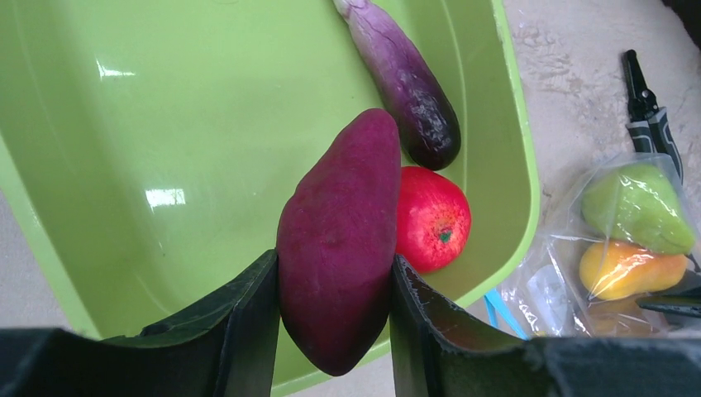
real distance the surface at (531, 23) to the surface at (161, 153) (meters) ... 0.35
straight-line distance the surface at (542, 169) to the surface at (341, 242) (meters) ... 0.30
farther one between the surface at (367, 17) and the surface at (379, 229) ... surface at (367, 17)
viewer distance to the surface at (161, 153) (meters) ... 0.24
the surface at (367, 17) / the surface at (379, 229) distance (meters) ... 0.19
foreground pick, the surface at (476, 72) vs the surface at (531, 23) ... surface at (476, 72)
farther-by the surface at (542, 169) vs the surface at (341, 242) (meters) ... 0.23
